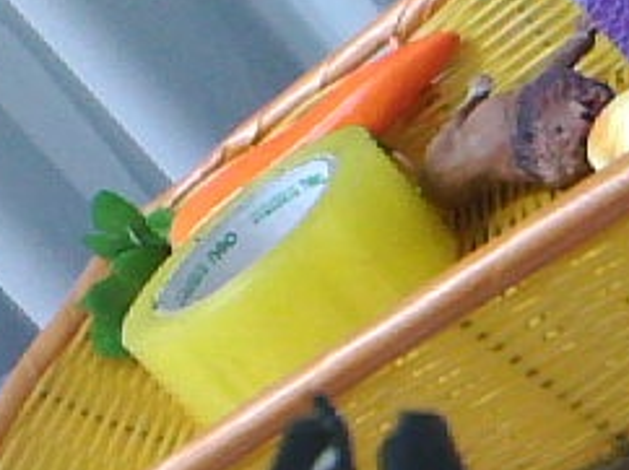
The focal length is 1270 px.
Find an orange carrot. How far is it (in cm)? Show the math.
Position in the image: (378, 94)
Edge pixels: (172, 231), (458, 40)
Apparent size = √((458 − 172)² + (231 − 40)²) = 344 px
True size ≈ 14.3 cm
Depth = focal length × true size ÷ apparent size = 1270 × 14.3 ÷ 344 = 52.8 cm
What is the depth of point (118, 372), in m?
0.482
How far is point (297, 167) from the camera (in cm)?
45.7
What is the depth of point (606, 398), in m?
0.265
